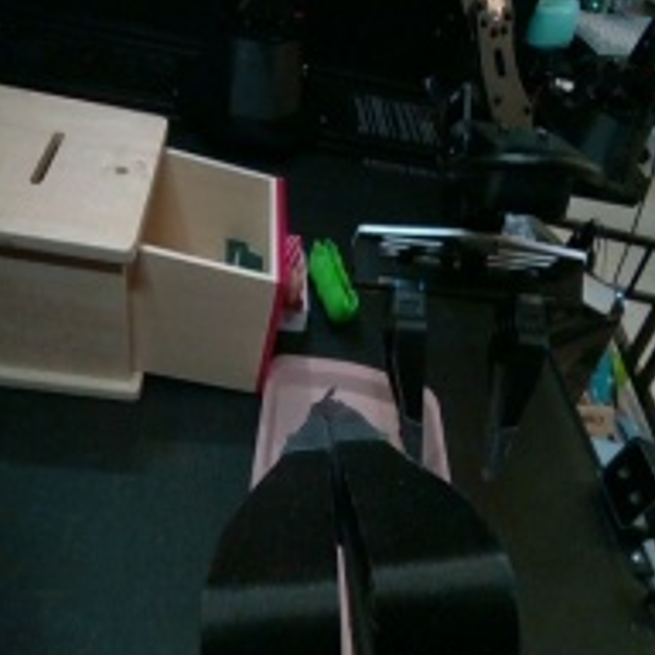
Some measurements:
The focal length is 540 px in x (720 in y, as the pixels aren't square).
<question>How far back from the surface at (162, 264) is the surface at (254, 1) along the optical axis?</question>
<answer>About 288 millimeters.</answer>
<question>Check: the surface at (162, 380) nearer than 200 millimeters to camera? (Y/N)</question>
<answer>N.</answer>
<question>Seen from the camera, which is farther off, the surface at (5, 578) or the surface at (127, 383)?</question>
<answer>The surface at (127, 383).</answer>
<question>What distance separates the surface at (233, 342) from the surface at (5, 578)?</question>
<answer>About 211 millimeters.</answer>
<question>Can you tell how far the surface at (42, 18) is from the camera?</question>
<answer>About 858 millimeters.</answer>
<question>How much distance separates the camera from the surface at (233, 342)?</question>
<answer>About 461 millimeters.</answer>
